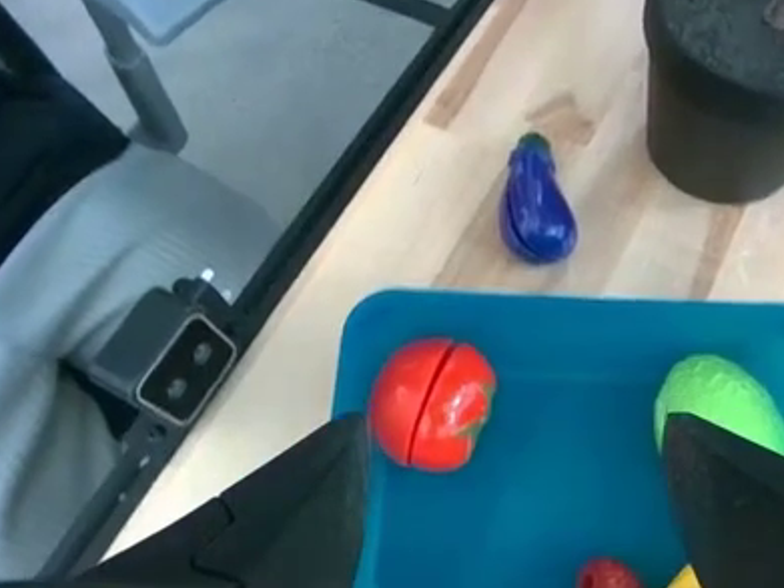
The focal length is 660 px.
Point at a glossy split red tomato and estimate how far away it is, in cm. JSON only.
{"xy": [432, 388], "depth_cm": 25.0}
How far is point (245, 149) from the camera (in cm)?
141.4
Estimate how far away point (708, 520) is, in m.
0.092
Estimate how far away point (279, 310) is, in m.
0.325
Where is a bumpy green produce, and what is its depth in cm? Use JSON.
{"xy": [712, 392], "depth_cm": 25.3}
